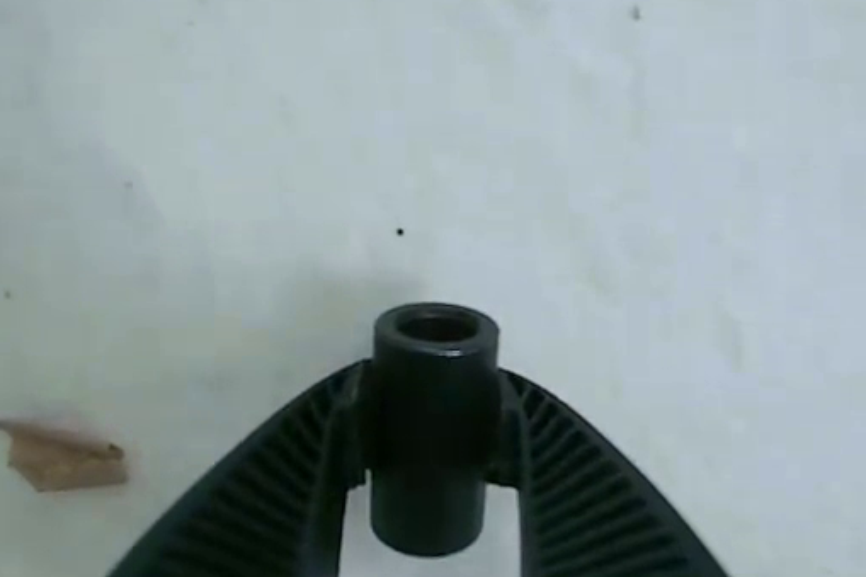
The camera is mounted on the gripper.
* **the black sleeve located at 429,445 z-depth:** 11.6 cm
* **length of the black sleeve located at 429,445:** 4.0 cm
* **the black sleeve located at 429,445 real width:** 2.2 cm
